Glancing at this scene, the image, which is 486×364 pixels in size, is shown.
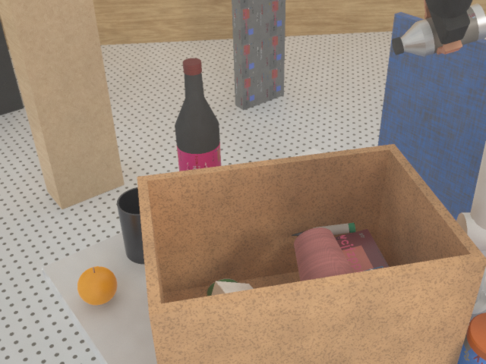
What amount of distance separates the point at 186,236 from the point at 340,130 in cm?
191.4

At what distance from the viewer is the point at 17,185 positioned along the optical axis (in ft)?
7.774

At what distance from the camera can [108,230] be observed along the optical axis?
2.117 meters

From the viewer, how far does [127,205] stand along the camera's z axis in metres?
0.989

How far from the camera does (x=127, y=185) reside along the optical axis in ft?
7.715

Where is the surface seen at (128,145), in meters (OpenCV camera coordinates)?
(-0.512, -0.162, 2.605)

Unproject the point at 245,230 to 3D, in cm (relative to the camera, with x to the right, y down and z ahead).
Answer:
(0.4, 7.3, 88.5)

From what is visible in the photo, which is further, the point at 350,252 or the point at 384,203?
the point at 384,203

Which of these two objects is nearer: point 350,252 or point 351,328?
point 351,328

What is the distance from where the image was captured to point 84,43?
197.4 centimetres

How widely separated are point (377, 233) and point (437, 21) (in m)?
0.359

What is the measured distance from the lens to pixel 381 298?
0.656m

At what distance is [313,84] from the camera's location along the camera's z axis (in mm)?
3079

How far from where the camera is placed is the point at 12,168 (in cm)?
247.3

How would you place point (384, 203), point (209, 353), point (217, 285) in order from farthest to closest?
point (384, 203) > point (217, 285) > point (209, 353)

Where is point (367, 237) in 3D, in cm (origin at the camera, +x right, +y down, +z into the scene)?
(18.2, 8.1, 84.6)

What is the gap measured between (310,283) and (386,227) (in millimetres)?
310

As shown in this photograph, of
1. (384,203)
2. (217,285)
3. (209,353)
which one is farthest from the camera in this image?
(384,203)

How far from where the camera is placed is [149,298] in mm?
619

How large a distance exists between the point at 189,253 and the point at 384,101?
707 mm

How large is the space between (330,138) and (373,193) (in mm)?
1749

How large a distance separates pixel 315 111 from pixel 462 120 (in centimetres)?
164.0
